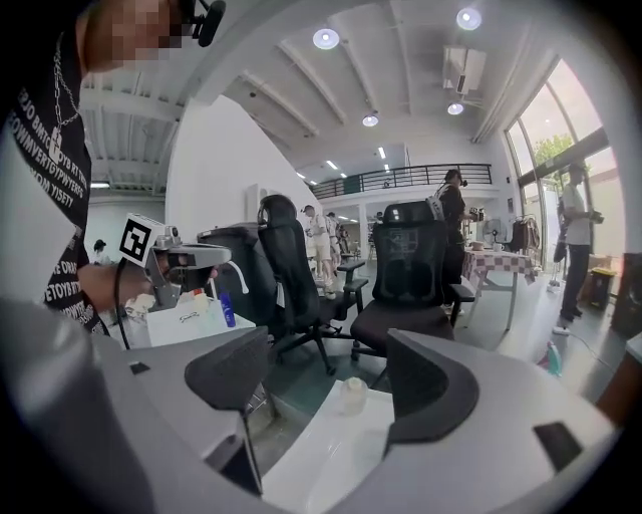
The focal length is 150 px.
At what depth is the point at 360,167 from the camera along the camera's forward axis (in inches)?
236.54

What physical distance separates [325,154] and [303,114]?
1.930 m

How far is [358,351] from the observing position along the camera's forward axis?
98.4 centimetres

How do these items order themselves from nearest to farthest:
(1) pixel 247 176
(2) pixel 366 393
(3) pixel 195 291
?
(2) pixel 366 393 → (3) pixel 195 291 → (1) pixel 247 176

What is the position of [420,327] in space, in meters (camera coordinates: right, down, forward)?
(0.492, 0.362, 0.645)

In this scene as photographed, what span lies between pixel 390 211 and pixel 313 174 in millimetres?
6838

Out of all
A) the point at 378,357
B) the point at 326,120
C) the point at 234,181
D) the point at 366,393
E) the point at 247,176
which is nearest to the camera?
the point at 366,393

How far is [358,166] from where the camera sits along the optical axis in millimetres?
6014

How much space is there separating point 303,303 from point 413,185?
597.3 cm

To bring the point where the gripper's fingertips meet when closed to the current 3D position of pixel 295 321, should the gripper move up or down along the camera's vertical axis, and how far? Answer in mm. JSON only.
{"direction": "down", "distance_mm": 347}

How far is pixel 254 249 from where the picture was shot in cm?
110.4

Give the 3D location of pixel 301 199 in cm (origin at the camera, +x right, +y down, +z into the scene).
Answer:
(-56.5, -146.7, 375.9)

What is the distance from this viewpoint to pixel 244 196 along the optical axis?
2324mm

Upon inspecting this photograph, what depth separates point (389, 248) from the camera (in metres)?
1.032

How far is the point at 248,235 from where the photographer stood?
3.444 ft

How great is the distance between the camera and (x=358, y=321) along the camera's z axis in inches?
30.12

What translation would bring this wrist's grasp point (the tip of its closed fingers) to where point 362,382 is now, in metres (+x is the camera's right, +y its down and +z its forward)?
(0.103, 0.257, 0.193)

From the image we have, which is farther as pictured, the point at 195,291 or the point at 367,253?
the point at 367,253

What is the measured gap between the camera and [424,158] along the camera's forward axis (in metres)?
4.562

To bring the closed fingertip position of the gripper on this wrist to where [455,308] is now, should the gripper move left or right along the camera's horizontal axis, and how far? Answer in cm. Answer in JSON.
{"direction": "right", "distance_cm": 71.0}

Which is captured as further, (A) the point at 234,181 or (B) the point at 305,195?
(B) the point at 305,195

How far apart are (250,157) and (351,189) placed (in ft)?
15.210

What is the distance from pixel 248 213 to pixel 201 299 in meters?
1.949

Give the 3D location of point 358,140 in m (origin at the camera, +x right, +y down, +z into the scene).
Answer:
(1.475, -4.842, 5.340)

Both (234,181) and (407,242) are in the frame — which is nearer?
(407,242)

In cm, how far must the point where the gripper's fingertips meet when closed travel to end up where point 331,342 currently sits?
134.4

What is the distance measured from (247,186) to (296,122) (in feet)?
17.204
